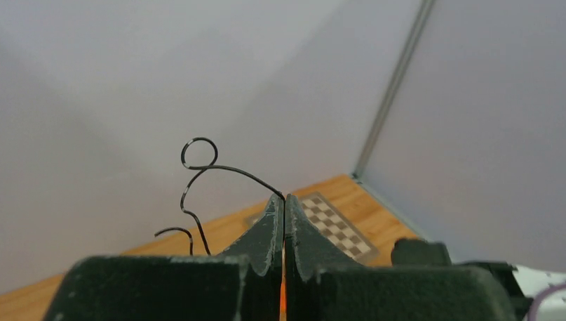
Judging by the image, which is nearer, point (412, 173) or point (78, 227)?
point (78, 227)

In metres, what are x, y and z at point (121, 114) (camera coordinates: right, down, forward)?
(-0.299, -0.086, 0.565)

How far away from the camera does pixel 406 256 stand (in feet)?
1.230

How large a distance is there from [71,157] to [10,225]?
17.2cm

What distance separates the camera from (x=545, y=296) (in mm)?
353

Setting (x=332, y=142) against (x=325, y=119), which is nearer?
(x=325, y=119)

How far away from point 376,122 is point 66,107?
0.914m

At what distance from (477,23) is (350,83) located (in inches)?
14.10

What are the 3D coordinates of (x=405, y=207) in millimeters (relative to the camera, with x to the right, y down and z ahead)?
(444, 171, 1094)

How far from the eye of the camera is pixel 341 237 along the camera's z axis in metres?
0.886

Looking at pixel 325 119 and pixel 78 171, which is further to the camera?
pixel 325 119

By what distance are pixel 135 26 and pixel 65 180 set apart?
316 millimetres

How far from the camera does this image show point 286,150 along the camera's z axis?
2.965 feet

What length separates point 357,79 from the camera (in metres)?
0.908

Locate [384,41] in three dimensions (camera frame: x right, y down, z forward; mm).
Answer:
(297, -345, 881)

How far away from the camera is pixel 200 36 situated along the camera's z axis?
22.40 inches

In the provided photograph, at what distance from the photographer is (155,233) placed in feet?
2.576

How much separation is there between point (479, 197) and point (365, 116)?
0.429 meters

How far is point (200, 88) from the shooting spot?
24.71 inches

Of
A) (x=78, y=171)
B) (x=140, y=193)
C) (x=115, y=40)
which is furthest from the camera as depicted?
(x=140, y=193)

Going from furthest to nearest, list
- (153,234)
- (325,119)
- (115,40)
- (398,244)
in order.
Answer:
(325,119) → (153,234) → (115,40) → (398,244)

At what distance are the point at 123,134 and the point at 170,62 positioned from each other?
0.549 ft

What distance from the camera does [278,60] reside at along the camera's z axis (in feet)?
2.302
